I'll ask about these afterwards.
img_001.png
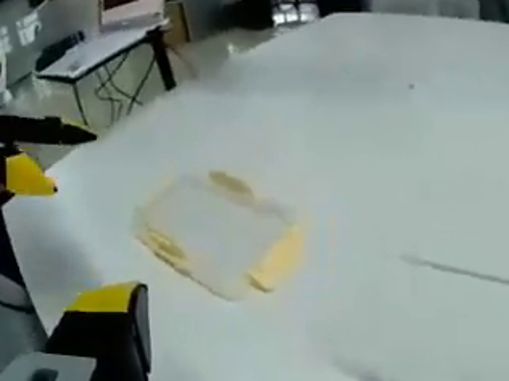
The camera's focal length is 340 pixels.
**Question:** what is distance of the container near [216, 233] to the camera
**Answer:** 338 millimetres.

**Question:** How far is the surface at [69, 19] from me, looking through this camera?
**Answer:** 4196 millimetres.

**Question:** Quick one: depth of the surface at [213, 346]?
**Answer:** 241 millimetres.

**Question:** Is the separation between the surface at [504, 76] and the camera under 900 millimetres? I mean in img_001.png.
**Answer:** Yes.

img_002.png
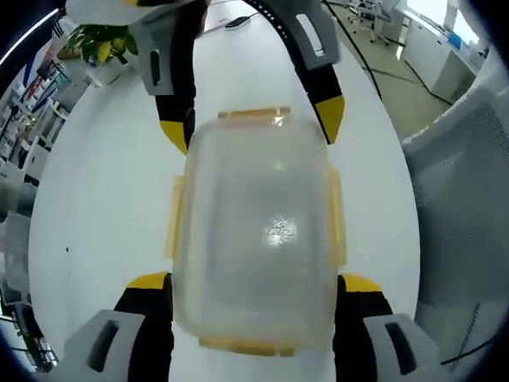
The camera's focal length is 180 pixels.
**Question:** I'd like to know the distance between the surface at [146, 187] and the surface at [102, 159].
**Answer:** 183 millimetres.

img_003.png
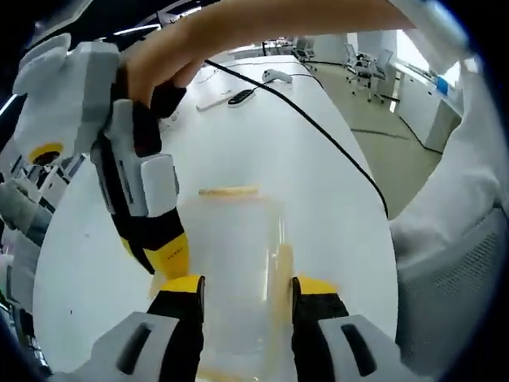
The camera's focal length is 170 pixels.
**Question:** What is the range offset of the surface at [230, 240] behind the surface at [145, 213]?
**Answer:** 140 millimetres.

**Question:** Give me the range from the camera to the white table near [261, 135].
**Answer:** 351 millimetres.

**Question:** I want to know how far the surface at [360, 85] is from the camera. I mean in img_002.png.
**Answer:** 235 millimetres.

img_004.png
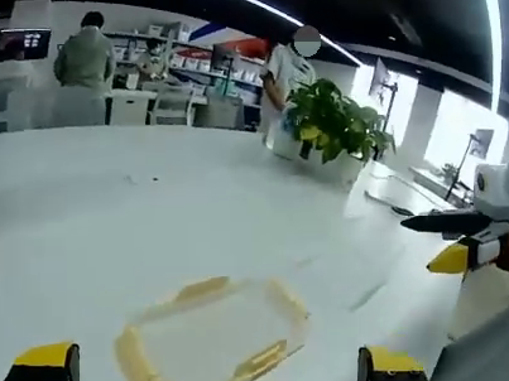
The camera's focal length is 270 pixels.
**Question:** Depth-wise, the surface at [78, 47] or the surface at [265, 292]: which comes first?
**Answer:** The surface at [265, 292].

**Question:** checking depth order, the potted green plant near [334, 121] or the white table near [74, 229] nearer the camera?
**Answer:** The white table.

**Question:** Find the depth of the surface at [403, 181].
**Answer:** 1417 millimetres.

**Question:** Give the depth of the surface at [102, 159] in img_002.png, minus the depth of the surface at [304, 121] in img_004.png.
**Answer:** -595 millimetres.

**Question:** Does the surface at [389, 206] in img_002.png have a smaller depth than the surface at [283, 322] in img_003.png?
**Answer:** No.

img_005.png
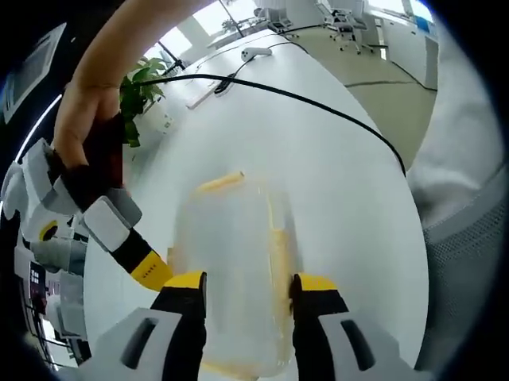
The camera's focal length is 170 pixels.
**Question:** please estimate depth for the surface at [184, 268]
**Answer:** 225 millimetres.

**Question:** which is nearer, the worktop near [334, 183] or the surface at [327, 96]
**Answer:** The worktop near [334, 183].

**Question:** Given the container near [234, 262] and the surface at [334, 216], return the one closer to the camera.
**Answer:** The surface at [334, 216].

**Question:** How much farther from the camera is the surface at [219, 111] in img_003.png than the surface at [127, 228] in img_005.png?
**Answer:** 386 millimetres.

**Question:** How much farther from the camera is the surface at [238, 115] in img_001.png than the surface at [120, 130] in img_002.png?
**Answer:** 251 millimetres.

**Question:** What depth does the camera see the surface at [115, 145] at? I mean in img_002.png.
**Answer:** 282 millimetres.

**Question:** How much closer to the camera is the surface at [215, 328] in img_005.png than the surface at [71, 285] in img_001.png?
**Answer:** 161 millimetres.

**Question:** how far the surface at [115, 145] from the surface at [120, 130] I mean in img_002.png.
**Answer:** 37 millimetres.

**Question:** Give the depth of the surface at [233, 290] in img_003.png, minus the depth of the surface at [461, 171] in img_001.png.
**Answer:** -139 millimetres.

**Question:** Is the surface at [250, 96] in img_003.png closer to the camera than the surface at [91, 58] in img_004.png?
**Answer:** Yes.

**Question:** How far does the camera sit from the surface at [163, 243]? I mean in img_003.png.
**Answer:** 91 millimetres.

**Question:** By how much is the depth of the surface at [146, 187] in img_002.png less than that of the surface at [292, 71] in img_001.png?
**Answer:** 439 millimetres.

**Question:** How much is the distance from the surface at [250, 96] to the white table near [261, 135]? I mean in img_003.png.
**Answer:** 259 millimetres.

